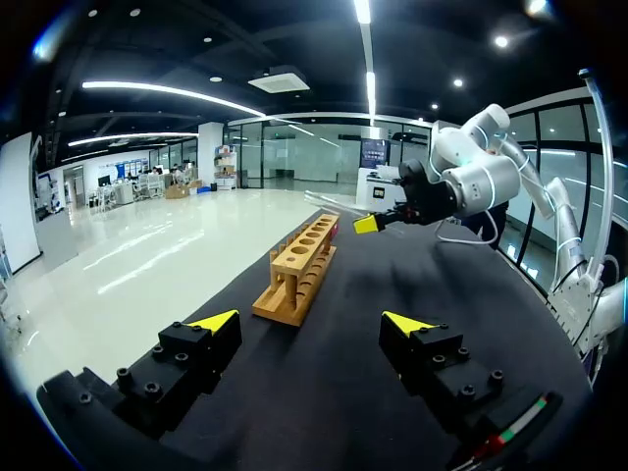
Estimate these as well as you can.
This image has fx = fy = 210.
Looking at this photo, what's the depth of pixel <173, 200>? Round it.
477cm
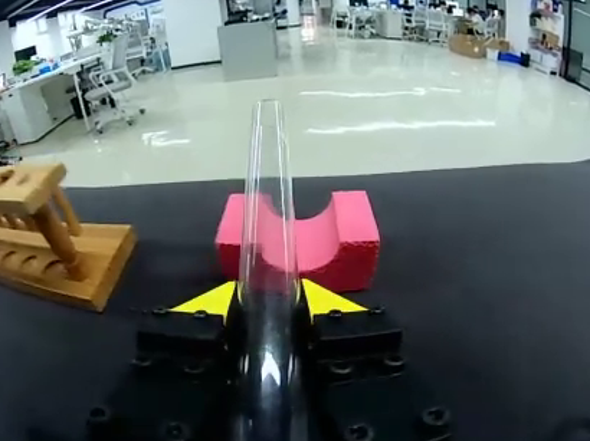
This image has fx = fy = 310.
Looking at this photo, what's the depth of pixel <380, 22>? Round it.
478cm
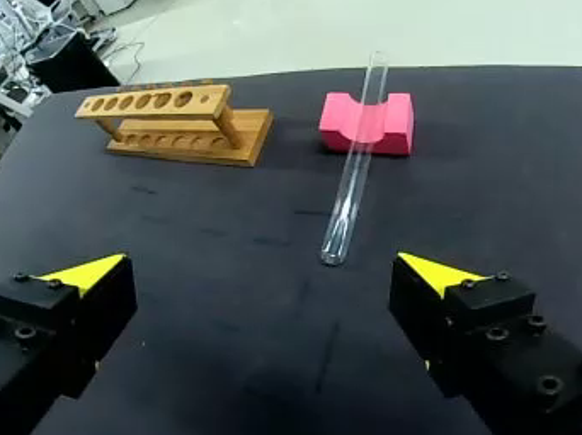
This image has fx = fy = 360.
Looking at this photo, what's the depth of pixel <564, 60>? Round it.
115cm
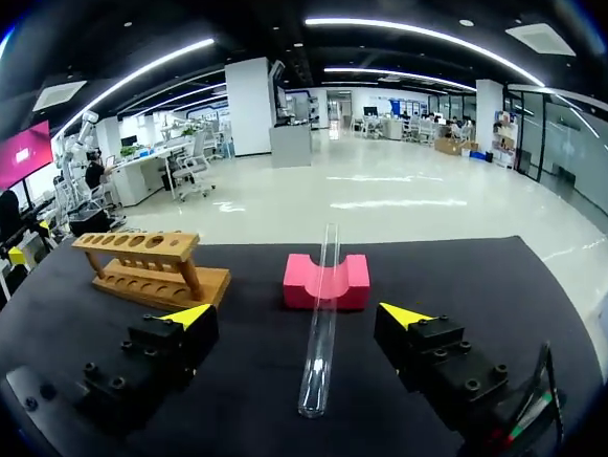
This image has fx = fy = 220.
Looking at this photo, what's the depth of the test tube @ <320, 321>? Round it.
19cm
